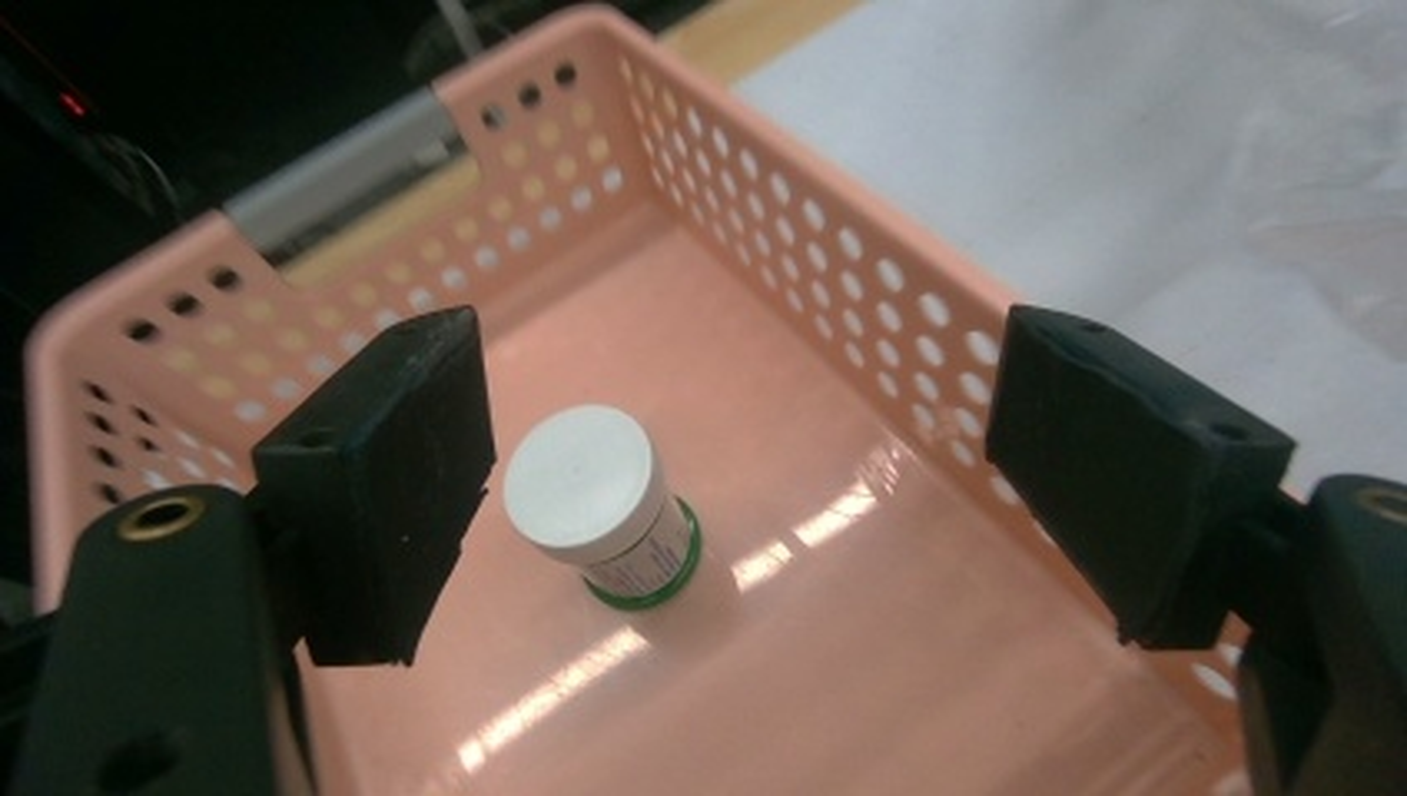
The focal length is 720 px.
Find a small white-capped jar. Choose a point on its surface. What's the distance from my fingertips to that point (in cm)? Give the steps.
Where the fingertips would meet: at (736, 367), depth ≈ 10.8 cm
Small white-capped jar: at (598, 512), depth ≈ 17.4 cm
Ahead = object depth - fingertip depth = 17.4 - 10.8 = 6.6 cm
Right of the fingertips ≈ -3.0 cm
Down from the fingertips ≈ 3.2 cm
Total distance = √(ahead² + right² + down²) = √(6.6² + (-3.0)² + 3.2²) = 7.9 cm
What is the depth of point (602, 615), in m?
0.217
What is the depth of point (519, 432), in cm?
26.0
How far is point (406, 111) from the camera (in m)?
0.237
